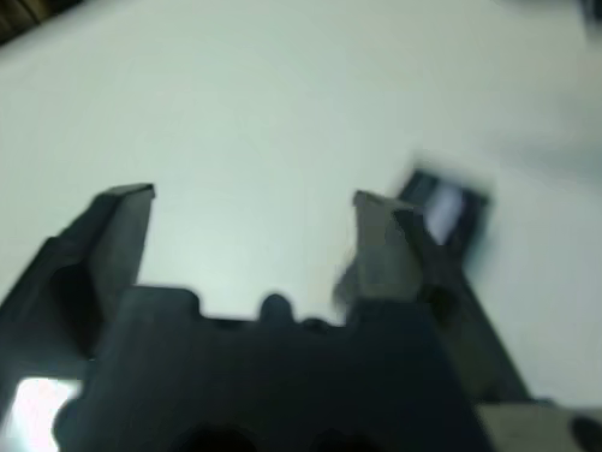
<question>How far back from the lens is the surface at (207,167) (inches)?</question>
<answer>11.2 in</answer>
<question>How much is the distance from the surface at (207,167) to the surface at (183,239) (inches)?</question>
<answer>2.8 in</answer>
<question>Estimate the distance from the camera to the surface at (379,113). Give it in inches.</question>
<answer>12.4 in</answer>
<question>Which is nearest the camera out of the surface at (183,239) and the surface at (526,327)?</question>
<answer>the surface at (526,327)</answer>
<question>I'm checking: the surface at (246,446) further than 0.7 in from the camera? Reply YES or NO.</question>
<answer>YES</answer>
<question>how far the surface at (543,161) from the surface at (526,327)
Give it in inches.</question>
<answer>5.1 in</answer>
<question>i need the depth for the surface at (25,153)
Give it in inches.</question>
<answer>11.8 in</answer>
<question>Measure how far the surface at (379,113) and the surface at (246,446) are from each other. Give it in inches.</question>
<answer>12.1 in</answer>
